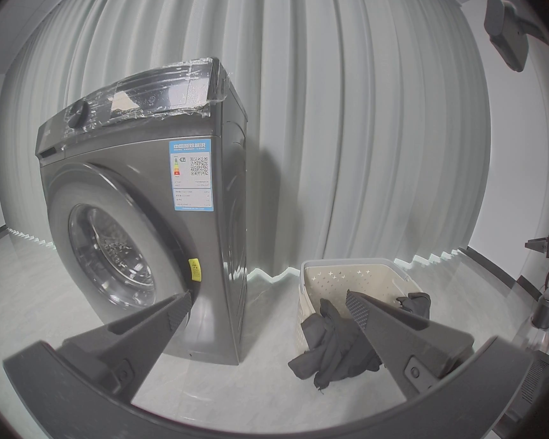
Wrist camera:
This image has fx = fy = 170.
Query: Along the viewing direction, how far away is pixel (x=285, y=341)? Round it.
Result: 0.61 metres
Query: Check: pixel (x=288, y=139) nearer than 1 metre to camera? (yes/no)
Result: yes
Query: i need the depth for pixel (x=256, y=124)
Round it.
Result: 0.71 metres
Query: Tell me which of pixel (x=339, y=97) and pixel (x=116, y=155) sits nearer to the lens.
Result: pixel (x=116, y=155)
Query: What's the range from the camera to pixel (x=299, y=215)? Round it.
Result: 0.92 metres
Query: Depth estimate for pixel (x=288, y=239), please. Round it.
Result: 0.92 metres
